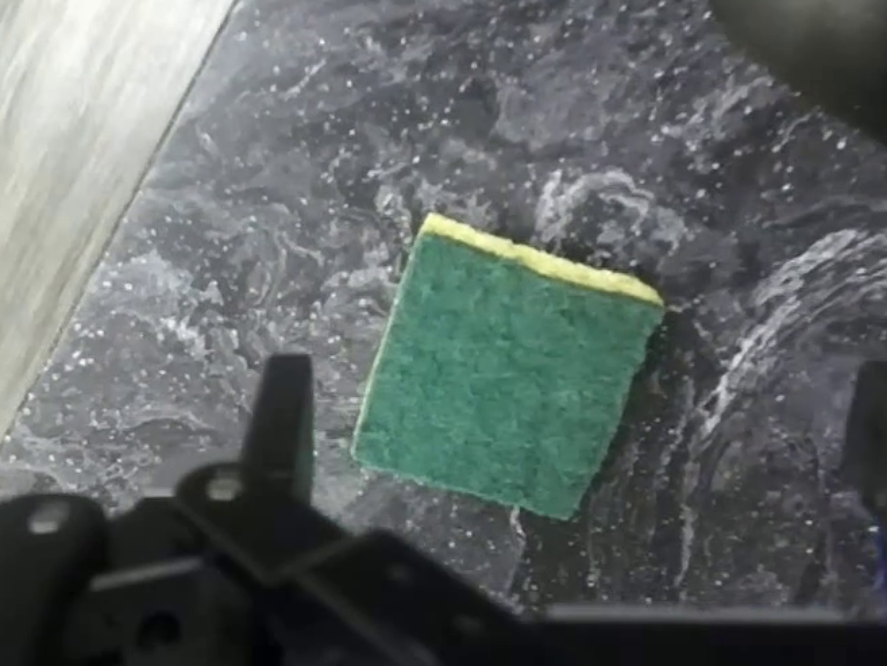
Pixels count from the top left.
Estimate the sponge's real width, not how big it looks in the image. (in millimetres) 72 mm
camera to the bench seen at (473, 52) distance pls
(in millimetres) 264 mm
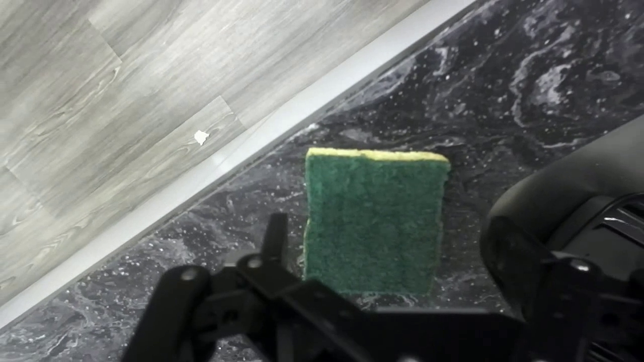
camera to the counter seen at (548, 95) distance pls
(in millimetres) 178 mm
